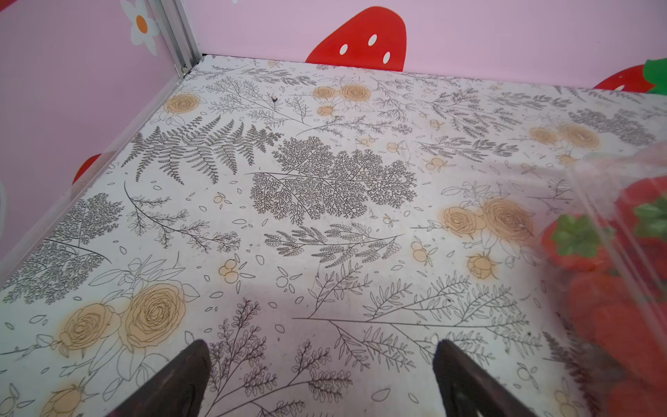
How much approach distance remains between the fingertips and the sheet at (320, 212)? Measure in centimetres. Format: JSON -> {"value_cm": 11.0}
